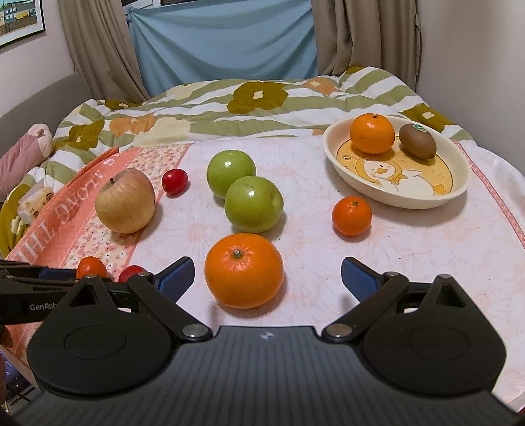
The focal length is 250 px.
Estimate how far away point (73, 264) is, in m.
0.221
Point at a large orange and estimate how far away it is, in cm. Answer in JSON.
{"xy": [243, 270], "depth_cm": 15.6}
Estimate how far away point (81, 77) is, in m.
1.126
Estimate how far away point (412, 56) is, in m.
1.054
